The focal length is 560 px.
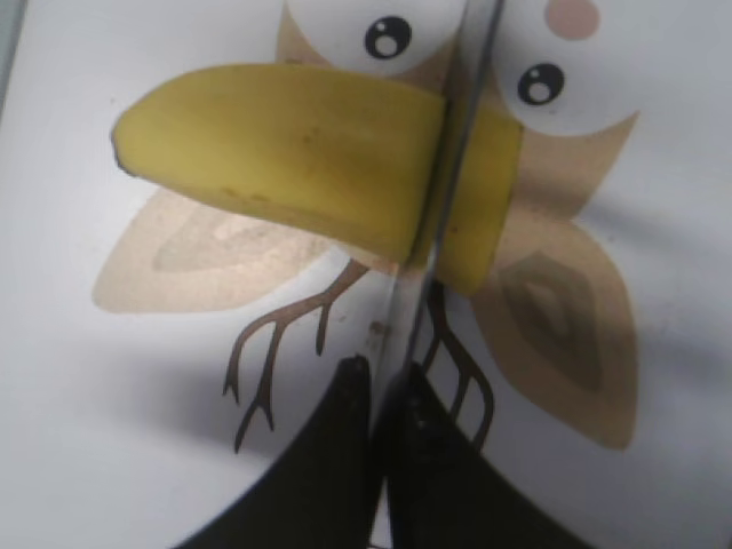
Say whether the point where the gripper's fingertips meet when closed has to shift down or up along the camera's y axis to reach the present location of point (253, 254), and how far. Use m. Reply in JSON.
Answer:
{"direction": "up", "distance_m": 0.032}

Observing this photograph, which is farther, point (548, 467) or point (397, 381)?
point (548, 467)

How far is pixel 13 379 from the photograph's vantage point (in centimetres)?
13.7

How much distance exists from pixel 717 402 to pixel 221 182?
13.5 centimetres

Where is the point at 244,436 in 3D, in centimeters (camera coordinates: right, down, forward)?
(-3.1, 4.5, 14.1)

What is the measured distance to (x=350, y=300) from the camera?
138mm

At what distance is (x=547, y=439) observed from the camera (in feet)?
0.476

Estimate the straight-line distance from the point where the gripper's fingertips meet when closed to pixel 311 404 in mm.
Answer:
27

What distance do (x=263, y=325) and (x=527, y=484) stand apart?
0.079 meters

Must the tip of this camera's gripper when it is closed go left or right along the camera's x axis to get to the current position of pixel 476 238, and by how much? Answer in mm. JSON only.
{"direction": "right", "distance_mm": 19}

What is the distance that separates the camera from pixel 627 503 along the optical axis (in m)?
0.149

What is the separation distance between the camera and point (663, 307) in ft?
0.467

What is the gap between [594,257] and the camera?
0.459ft

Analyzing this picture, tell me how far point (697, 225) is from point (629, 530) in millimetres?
81

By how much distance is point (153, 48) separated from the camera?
0.426 feet

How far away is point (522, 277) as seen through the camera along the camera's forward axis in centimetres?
14.0

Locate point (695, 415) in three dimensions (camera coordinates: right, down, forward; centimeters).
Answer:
(8.5, 4.1, 14.7)

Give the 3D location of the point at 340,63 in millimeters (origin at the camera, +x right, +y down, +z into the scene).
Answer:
(-6, -45, 132)

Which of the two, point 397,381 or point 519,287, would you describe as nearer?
point 397,381

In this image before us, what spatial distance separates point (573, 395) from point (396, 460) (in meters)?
0.069

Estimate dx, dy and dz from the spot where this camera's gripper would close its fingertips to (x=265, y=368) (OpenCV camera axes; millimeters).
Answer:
(-27, -4, 19)

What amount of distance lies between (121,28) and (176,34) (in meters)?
0.012

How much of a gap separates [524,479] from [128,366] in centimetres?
10.4

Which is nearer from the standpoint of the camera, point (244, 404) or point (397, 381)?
point (397, 381)

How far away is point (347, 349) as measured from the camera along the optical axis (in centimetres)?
14.0
